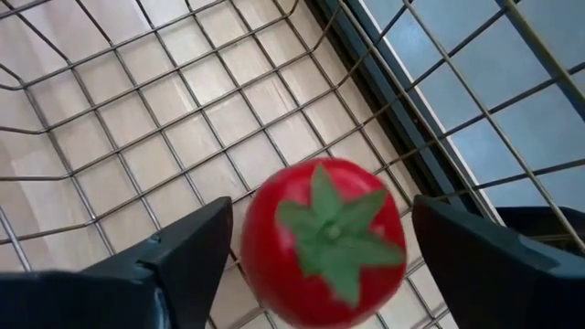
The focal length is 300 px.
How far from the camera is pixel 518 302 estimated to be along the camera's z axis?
62 mm

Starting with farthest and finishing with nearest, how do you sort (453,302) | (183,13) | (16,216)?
(183,13) > (16,216) > (453,302)

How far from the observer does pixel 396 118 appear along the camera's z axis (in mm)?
181

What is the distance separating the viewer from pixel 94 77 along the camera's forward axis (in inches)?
6.81

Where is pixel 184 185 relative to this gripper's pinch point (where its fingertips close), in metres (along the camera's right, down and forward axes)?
(-0.072, -0.007, 0.059)

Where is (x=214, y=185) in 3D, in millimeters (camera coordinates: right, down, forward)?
(-45, 12, 170)

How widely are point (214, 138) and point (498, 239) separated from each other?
14.5 cm

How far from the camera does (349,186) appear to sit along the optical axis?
3.83 inches

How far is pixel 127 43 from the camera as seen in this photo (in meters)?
0.179

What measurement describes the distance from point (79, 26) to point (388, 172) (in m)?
0.207

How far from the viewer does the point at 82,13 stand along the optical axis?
0.179 m

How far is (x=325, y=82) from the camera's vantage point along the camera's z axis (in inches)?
7.49

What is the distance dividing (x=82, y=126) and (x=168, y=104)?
4.9 cm

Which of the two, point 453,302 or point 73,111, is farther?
point 73,111

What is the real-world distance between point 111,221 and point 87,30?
0.116 meters

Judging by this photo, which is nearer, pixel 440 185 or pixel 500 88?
pixel 440 185

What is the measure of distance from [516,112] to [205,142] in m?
0.208

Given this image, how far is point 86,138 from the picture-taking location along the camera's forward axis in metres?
0.166

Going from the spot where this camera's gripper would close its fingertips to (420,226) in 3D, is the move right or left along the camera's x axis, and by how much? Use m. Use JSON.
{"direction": "right", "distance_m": 0.033}

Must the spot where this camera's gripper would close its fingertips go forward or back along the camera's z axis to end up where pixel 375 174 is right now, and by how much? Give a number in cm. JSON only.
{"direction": "forward", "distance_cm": 7.1}

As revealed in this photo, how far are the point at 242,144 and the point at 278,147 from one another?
2.1 cm

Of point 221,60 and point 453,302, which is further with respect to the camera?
point 221,60

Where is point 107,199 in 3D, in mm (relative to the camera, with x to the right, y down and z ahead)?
(-102, 19, 162)

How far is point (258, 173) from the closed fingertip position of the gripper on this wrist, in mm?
73

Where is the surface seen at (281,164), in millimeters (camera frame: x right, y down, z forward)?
(-6, 0, 177)

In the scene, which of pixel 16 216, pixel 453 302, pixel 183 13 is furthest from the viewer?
pixel 183 13

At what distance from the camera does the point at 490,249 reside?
6.9 cm
